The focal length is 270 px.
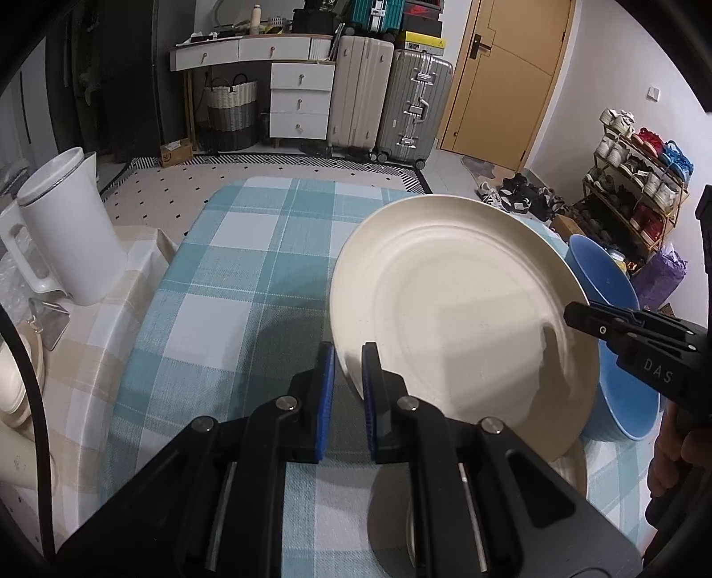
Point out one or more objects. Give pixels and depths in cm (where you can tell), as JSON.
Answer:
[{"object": "white jug", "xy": [71, 231]}, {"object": "cream plate", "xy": [463, 306], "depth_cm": 18.1}, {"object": "checked cloth", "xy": [249, 276], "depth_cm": 31.4}]

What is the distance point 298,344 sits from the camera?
26.6 cm

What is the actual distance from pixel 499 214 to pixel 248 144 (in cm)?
203.3

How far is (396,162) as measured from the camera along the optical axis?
6.225ft

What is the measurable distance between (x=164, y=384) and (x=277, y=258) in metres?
0.21

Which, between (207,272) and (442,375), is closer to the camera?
(442,375)

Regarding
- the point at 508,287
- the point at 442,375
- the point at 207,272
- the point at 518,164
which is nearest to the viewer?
the point at 442,375

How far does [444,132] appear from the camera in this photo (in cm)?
224.4

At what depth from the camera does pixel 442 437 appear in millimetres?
59

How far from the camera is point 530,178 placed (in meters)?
2.40

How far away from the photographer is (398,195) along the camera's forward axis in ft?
1.63

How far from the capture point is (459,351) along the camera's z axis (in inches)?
6.50

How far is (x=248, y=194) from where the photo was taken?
0.43m

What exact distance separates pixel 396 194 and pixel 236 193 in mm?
294

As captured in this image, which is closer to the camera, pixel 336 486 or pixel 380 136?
pixel 336 486

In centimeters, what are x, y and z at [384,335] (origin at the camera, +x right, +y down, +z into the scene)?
(2.2, 3.6, 16.4)

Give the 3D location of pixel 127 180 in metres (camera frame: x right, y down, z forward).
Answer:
(-1.604, -0.695, 1.401)

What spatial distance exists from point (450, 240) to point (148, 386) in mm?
310
